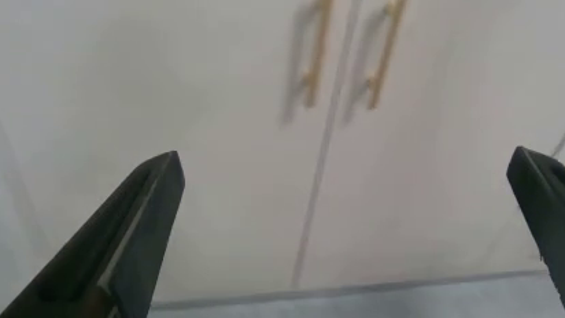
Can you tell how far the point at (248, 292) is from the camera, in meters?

Depth: 0.801 meters.

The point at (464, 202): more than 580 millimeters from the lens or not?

Yes.

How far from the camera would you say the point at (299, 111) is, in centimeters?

Somewhere near 55.5 centimeters.

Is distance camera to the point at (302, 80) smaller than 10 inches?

No.

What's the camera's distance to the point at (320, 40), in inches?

Looks like 19.3 inches.

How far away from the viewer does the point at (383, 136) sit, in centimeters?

The depth is 61.4 centimeters.

